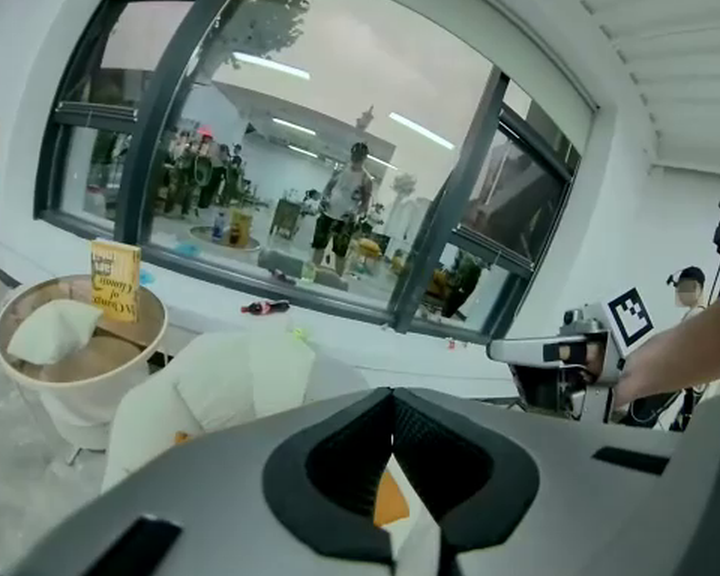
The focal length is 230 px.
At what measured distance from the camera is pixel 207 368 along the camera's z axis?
57.8 cm

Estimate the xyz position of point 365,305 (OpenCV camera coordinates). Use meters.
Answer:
(0.031, 0.108, 1.399)

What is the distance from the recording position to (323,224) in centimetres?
121.8

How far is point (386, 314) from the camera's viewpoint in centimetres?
137.5

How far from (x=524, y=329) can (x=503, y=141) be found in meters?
1.301

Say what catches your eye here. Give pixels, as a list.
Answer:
- pillow [389, 500]

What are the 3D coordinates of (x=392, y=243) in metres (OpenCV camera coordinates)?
(0.186, -0.259, 1.290)

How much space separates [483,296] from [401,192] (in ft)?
3.328

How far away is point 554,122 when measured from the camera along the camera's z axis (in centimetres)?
88.0

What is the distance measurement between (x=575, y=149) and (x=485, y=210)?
888mm

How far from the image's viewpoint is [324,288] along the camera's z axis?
1.371 metres

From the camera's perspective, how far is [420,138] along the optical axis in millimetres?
1056

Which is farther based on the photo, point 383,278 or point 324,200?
point 383,278

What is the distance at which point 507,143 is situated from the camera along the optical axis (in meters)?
1.044

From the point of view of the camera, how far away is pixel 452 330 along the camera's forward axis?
4.931 feet

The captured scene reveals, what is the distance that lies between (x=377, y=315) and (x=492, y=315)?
3.335 feet

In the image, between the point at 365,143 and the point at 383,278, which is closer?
the point at 365,143

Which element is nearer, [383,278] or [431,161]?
[431,161]
